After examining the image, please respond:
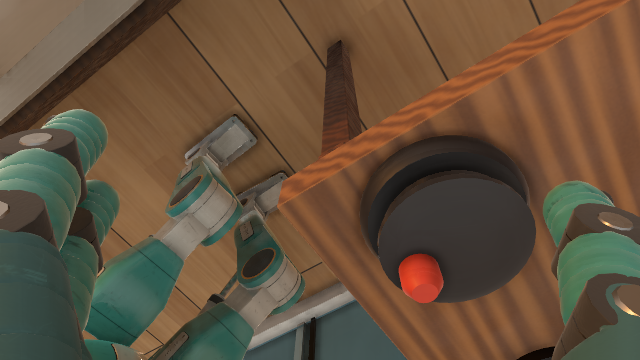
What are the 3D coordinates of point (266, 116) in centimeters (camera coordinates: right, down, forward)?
(-14.4, -17.1, 112.0)

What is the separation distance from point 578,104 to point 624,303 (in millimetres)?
232

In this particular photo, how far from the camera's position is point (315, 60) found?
1.04m

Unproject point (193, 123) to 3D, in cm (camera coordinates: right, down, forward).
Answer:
(-34.5, -15.4, 113.5)

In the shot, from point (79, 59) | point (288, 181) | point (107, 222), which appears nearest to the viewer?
point (107, 222)

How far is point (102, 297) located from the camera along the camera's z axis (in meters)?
0.63

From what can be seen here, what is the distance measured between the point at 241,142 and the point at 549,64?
0.94 meters

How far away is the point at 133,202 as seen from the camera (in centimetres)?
126.3

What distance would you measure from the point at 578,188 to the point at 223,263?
52.55 inches

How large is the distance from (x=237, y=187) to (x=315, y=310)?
1.608 feet

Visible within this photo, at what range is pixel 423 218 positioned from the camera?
0.26 m

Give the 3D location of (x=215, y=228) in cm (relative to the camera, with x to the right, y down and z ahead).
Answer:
(-18.5, 8.6, 73.6)

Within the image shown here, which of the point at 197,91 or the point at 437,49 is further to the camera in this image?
the point at 197,91

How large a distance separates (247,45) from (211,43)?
89 millimetres

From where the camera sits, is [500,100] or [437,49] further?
[437,49]

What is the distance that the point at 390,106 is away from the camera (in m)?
1.10

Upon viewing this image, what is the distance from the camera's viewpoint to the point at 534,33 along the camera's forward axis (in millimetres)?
274

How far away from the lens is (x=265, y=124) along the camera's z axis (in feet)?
3.71

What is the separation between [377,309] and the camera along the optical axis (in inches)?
14.00

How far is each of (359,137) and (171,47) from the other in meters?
0.88

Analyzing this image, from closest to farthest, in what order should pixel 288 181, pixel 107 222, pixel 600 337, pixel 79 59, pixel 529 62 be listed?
pixel 600 337 → pixel 107 222 → pixel 529 62 → pixel 288 181 → pixel 79 59

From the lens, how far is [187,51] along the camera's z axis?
104.4cm

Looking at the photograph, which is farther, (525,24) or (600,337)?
(525,24)
